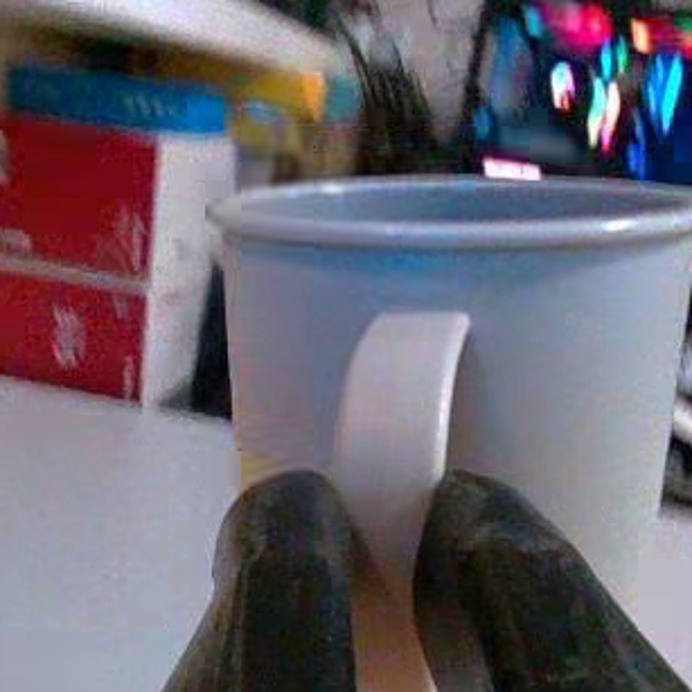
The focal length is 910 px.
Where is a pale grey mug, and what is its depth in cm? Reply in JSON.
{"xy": [449, 361], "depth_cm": 10.3}
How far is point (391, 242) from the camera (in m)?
0.110
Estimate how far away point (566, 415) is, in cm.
12.1
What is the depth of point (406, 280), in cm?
11.0
